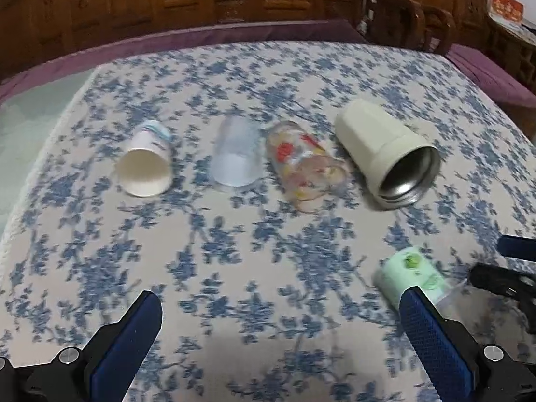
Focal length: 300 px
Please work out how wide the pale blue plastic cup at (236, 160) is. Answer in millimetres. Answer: Approx. 58 mm
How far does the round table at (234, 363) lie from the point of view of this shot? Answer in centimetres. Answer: Approx. 22.5 cm
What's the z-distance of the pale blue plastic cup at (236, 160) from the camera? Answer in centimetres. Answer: Approx. 32.1 cm
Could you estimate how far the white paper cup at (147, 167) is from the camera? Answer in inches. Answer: Approx. 12.4 in
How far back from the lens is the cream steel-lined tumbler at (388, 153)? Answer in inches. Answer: Approx. 11.3 in
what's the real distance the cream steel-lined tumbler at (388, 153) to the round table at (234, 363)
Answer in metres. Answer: Approx. 0.249 m
